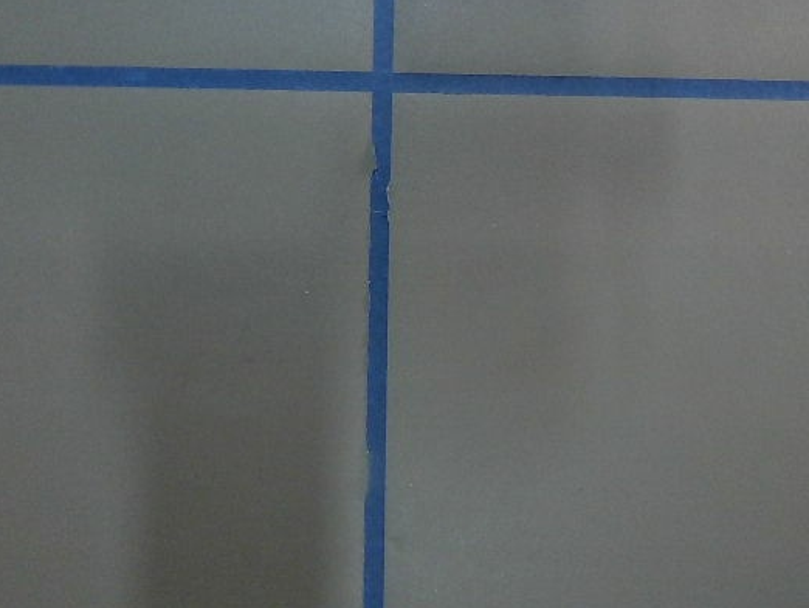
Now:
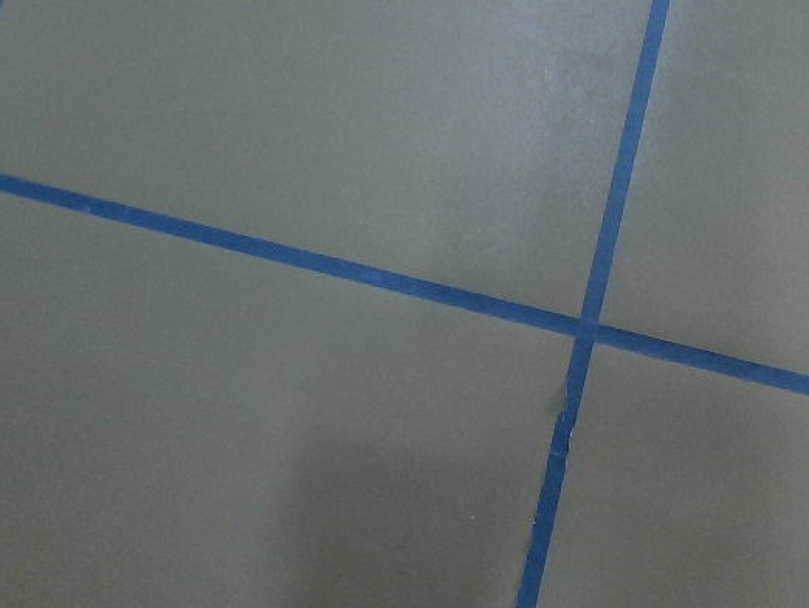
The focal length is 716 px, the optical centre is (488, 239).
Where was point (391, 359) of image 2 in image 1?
[181, 159]
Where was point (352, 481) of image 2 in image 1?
[174, 290]
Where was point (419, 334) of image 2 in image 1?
[204, 126]
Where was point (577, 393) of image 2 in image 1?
[385, 148]
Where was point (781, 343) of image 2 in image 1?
[581, 50]
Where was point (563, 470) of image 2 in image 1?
[387, 227]
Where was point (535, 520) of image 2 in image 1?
[370, 280]
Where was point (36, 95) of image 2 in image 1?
out of view
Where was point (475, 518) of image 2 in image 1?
[309, 294]
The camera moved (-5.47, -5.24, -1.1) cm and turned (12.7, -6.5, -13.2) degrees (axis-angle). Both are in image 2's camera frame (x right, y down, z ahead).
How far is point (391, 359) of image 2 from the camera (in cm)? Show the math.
Match in image 1: (181, 159)
Lens distortion: small
With the camera's turn undone = (181, 159) rotated by (-12.7, 6.5, 13.2) degrees = (282, 261)
Disparity in x = 282 - 391 = -109 px
Pixels from centre = 282 - 488 = -206 px
Depth = (focal length * move right - pixels from centre * move ahead) / disparity = (716 * (-5.47) - (-206) * (-1.1)) / (-109) = (-3916.52 - 226.6) / (-109) = -4143.12 / (-109) = 38.0 cm
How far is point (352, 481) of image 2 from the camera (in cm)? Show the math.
Match in image 1: (174, 290)
Lens distortion: small
With the camera's turn undone = (174, 290) rotated by (-12.7, 6.5, 13.2) degrees = (237, 383)
Disparity in x = 237 - 352 = -115 px
Pixels from centre = 237 - 488 = -251 px
Depth = (focal length * move right - pixels from centre * move ahead) / disparity = (716 * (-5.47) - (-251) * (-1.1)) / (-115) = (-3916.52 - 276.1) / (-115) = -4192.62 / (-115) = 36.5 cm
